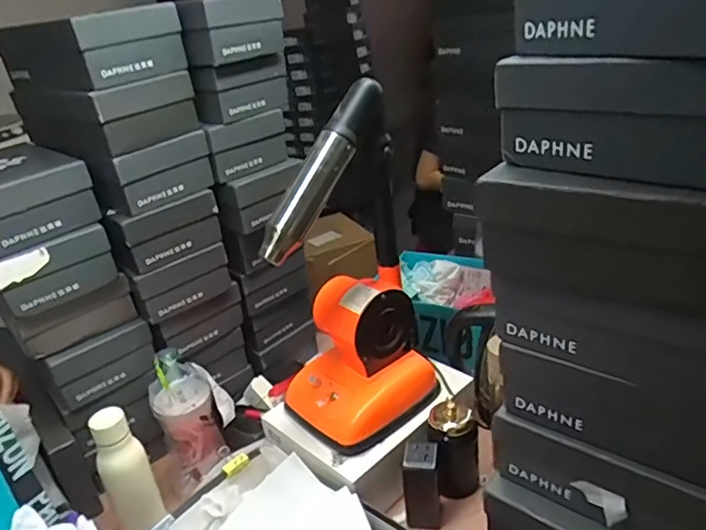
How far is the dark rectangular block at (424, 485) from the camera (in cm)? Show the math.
Edges: (417, 440), (424, 528)
True size ~ 13.1 cm
Size in the image = sqrt((424 - 417)**2 + (528 - 440)**2) = 88 px
Focal length ~ 560 px
Distance = focal length * true size / size in the image = 560 * 13.1 / 88 = 83.4 cm
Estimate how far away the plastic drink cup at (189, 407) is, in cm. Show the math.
Edges: (160, 351), (213, 465)
True size ~ 20.8 cm
Size in the image = sqrt((213 - 160)**2 + (465 - 351)**2) = 126 px
Distance = focal length * true size / size in the image = 560 * 20.8 / 126 = 92.4 cm
